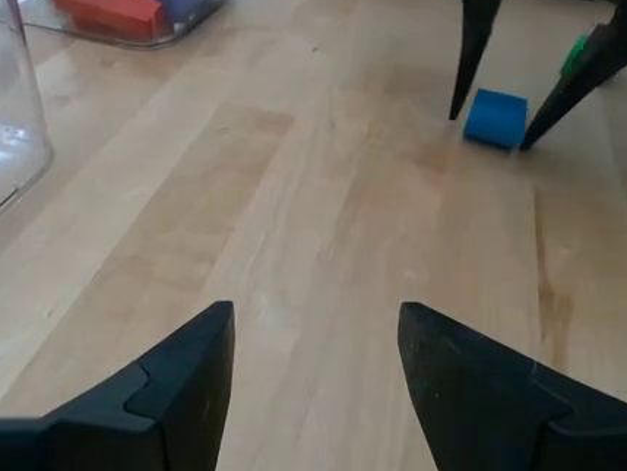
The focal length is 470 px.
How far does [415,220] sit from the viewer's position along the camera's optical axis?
237 millimetres

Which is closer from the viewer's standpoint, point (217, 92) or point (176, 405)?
point (176, 405)

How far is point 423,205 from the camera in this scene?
0.803 feet

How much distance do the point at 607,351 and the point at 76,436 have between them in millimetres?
206

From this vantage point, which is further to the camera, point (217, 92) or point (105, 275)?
point (217, 92)

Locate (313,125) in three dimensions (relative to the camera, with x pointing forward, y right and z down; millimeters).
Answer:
(288, -1, -66)

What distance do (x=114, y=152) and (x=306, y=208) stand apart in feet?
0.373

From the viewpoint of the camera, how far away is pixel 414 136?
0.286 metres

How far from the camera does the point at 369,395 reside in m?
0.171

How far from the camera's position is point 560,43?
1.270 ft

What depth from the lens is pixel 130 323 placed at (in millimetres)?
182

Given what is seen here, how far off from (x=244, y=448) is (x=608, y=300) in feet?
0.537

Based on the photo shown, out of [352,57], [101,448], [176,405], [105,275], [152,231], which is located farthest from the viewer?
[352,57]

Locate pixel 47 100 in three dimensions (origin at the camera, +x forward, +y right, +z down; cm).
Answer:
(28.8, -16.9, -8.6)

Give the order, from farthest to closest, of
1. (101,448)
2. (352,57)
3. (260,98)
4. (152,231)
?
1. (352,57)
2. (260,98)
3. (152,231)
4. (101,448)

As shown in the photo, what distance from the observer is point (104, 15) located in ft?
1.086

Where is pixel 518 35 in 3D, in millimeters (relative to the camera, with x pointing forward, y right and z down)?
(392, 160, -158)

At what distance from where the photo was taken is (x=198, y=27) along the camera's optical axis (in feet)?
1.218

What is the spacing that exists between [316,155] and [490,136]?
10.1cm

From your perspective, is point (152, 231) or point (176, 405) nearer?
point (176, 405)

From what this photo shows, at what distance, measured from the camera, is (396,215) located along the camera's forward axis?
0.781 ft

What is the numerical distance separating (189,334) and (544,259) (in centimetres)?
18.9

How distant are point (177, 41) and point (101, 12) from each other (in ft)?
0.184
